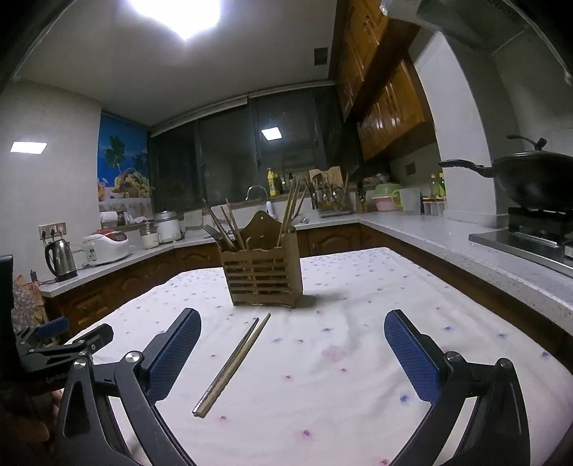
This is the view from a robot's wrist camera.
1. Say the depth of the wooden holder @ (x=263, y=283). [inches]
About 16.1 in from the camera.
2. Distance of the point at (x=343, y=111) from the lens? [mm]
1792 mm or so.
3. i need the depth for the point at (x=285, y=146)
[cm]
The point at (x=285, y=146) sits about 206.1 cm away.
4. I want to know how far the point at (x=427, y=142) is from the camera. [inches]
43.2 in.
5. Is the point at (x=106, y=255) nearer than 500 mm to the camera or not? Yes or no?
No.
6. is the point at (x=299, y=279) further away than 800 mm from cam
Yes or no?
No.
